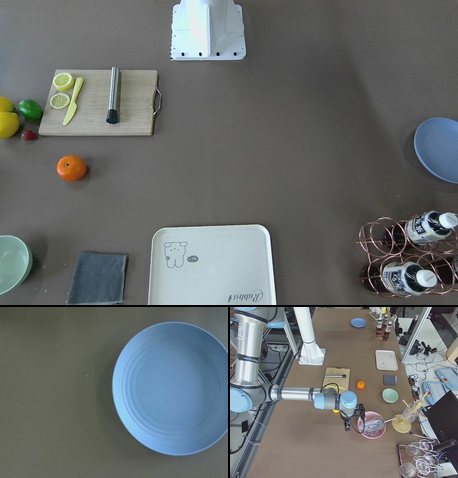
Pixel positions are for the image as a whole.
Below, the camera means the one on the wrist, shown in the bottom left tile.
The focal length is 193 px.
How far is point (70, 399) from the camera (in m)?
0.326
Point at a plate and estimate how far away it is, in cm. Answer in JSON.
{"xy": [176, 388], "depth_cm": 34.9}
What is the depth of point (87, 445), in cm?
32.2
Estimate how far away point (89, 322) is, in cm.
34.3
